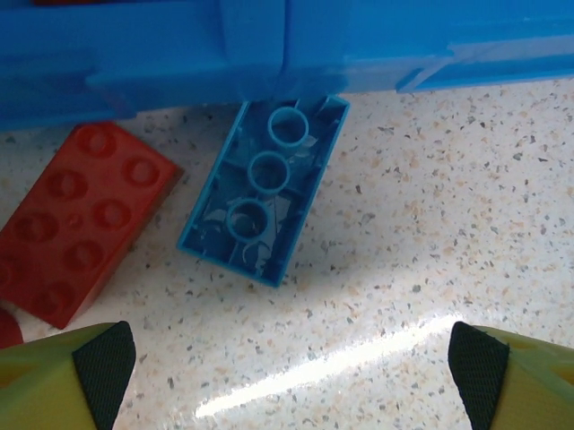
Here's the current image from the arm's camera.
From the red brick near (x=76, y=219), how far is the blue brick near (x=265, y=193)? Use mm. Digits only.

59

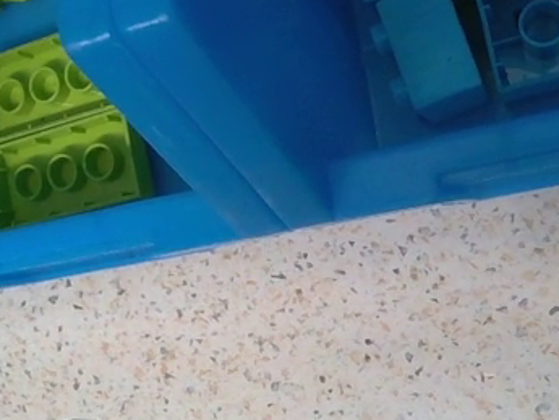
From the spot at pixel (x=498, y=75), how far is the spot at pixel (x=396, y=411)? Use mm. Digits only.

111

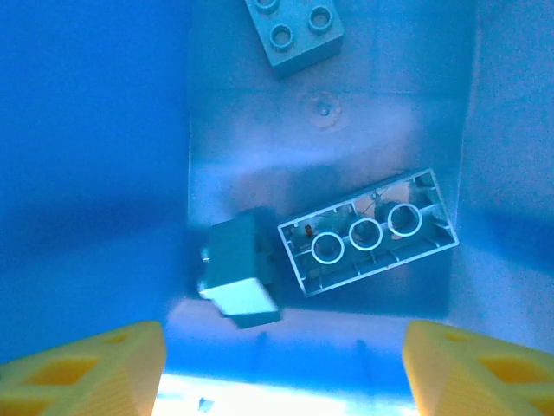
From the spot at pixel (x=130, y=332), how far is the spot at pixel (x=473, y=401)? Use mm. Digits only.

74

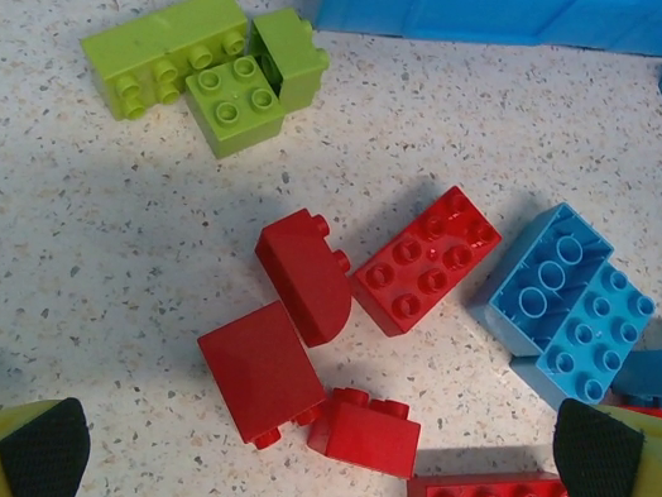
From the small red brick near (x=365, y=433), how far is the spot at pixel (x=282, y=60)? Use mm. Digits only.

147

